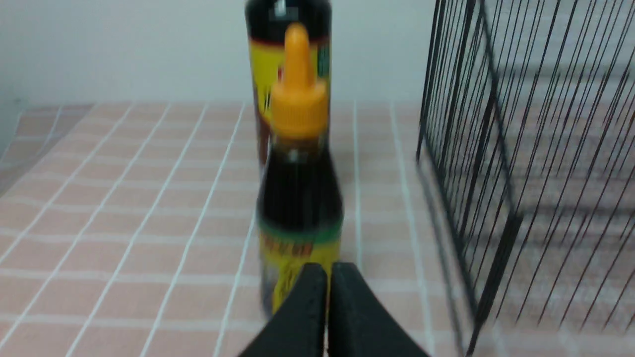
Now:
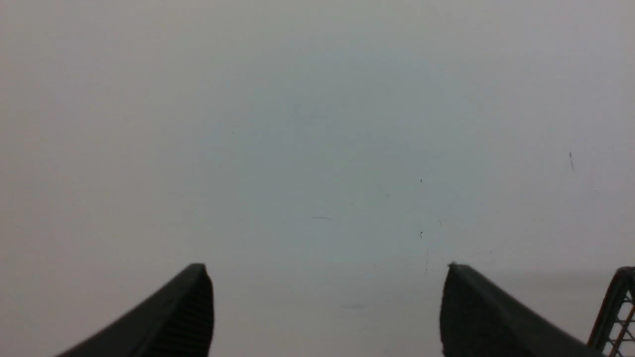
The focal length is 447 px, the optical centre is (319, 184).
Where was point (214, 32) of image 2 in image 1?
out of view
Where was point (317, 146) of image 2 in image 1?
out of view
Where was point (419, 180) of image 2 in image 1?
out of view
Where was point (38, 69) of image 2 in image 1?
out of view
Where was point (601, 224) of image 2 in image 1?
out of view
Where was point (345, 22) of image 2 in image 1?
out of view
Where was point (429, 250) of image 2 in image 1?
out of view
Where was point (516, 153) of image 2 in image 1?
out of view
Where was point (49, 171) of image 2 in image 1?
out of view
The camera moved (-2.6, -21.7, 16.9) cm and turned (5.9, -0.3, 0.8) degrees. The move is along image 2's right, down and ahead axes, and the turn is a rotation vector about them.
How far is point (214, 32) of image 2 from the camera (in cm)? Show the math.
Match in image 1: out of view, so can't triangulate
Depth by eye ~ 27.2 cm
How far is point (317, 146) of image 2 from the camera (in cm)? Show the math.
Match in image 1: out of view, so can't triangulate
Depth by eye ~ 30.9 cm
